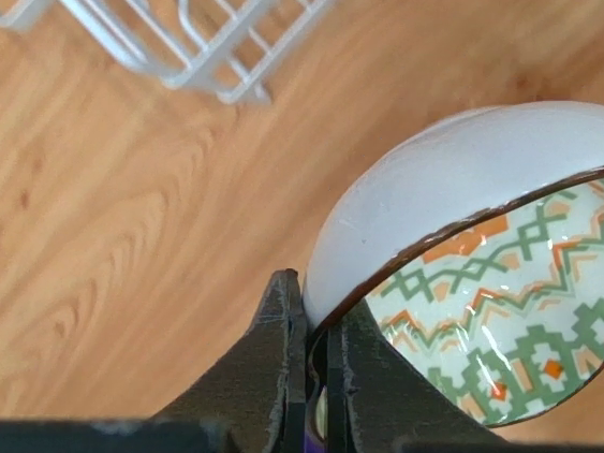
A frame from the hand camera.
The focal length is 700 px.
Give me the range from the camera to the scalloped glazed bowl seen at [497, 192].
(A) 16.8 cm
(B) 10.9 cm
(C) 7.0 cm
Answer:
(B)
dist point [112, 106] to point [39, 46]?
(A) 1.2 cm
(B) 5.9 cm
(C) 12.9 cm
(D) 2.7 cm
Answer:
(B)
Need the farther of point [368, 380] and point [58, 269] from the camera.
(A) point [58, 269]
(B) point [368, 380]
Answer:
(A)
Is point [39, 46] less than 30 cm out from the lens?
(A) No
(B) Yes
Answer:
(A)
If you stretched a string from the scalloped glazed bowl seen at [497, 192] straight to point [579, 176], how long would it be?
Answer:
1.3 cm.
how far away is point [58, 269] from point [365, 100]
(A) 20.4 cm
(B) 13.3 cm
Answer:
(A)
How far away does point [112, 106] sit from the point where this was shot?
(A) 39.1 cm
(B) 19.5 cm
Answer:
(A)
